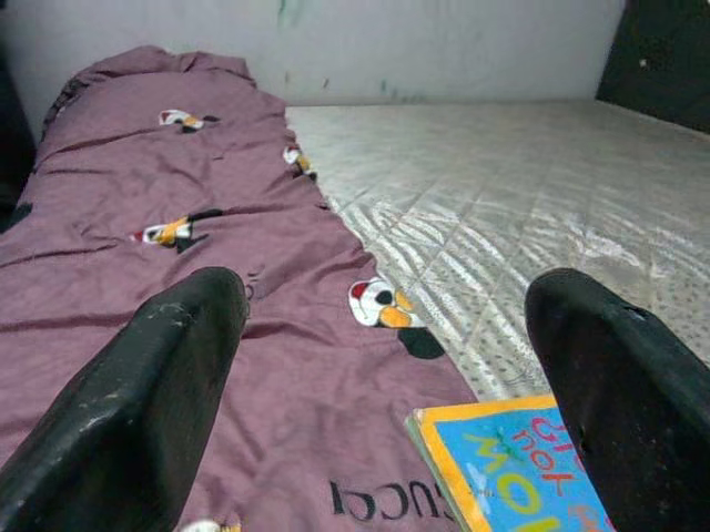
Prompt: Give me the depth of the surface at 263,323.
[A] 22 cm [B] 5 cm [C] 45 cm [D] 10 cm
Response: C

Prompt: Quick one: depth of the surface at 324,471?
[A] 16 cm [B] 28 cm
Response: B

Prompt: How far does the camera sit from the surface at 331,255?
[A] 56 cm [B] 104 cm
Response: A

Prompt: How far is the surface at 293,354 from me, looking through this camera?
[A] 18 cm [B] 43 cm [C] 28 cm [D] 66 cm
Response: B

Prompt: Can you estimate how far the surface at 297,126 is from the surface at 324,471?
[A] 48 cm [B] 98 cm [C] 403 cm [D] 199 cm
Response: B

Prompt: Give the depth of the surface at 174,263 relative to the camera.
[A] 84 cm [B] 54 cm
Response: B

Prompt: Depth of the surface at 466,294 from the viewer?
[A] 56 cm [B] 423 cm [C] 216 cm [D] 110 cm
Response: A

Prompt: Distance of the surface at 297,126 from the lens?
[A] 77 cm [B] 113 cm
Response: B

